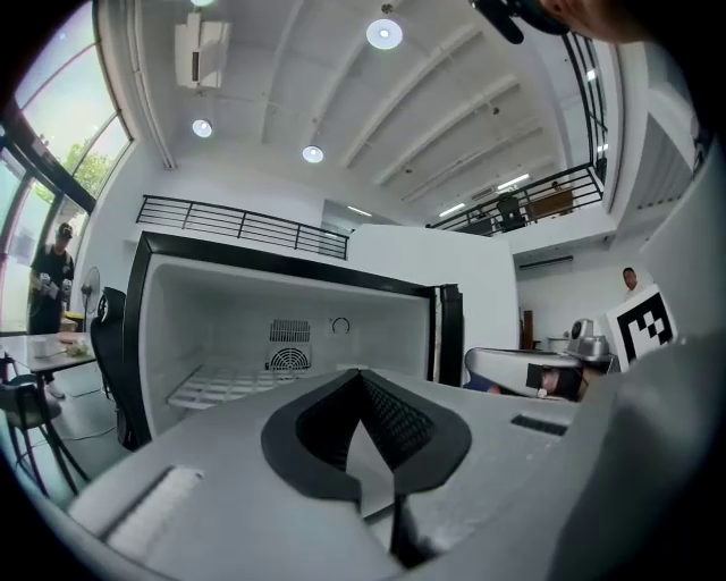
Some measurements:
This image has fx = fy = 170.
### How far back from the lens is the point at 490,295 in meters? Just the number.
1.64

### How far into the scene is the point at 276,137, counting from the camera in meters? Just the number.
3.30

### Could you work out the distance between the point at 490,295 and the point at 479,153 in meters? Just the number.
4.22

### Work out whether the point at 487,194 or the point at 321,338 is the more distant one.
point at 487,194

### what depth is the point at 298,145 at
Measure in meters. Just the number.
3.64

